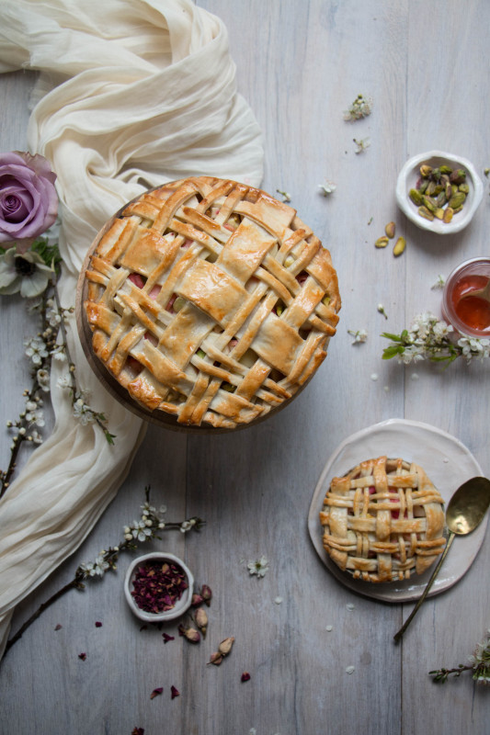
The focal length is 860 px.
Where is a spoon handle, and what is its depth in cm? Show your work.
Location: (426, 590)
Edges: (396, 642), (454, 534)
Span in the image = √((454 − 396)² + (642 − 534)²) = 123 px
Actual span ≈ 10.9 cm
Depth = focal length × actual span / span in the image = 860 × 10.9 / 123 = 76.2 cm
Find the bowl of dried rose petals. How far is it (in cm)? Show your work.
Location: (158, 587)
Edges: (155, 551), (161, 621)
Span in the image = √((161 − 155)² + (621 − 551)²) = 70 px
Actual span ≈ 6.1 cm
Depth = focal length × actual span / span in the image = 860 × 6.1 / 70 = 74.9 cm
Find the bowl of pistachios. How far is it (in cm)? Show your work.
Location: (438, 191)
Edges: (399, 174), (477, 208)
Span in the image = √((477 − 399)² + (208 − 174)²) = 85 px
Actual span ≈ 7.6 cm
Depth = focal length × actual span / span in the image = 860 × 7.6 / 85 = 76.9 cm
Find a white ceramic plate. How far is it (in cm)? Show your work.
Location: (438, 470)
Edges: (400, 419), (411, 599)
Span in the image = √((411 − 400)² + (599 − 419)²) = 180 px
Actual span ≈ 16.1 cm
Depth = focal length × actual span / span in the image = 860 × 16.1 / 180 = 76.9 cm
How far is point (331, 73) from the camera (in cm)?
78.5
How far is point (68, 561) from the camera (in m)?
0.76
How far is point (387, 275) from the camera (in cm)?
78.4
